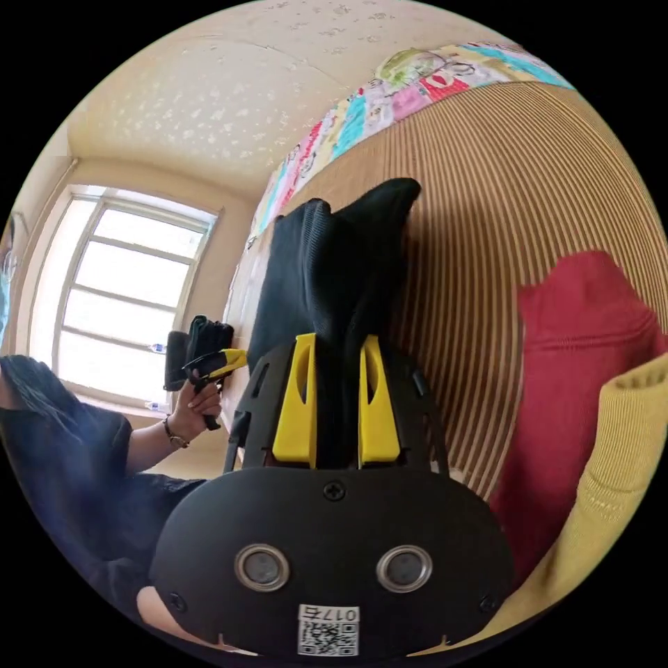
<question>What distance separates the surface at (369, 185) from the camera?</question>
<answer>Around 30.6 cm.</answer>
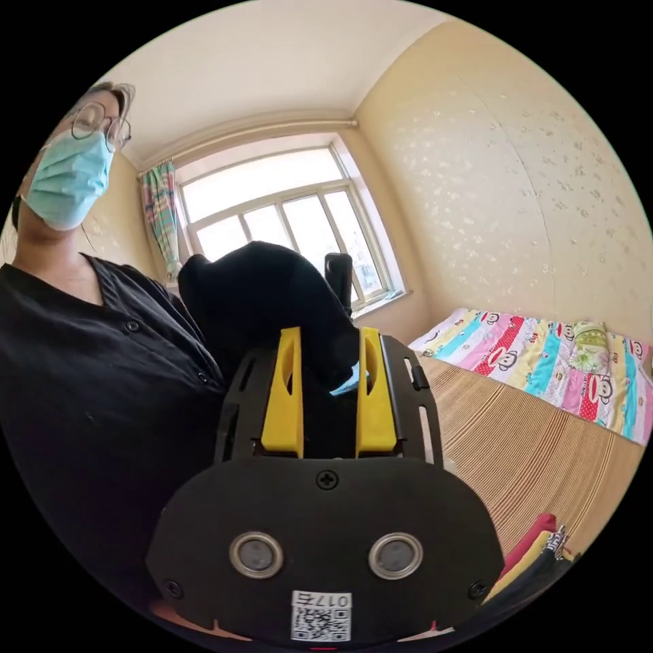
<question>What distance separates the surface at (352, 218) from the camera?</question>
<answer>Around 220.8 cm.</answer>
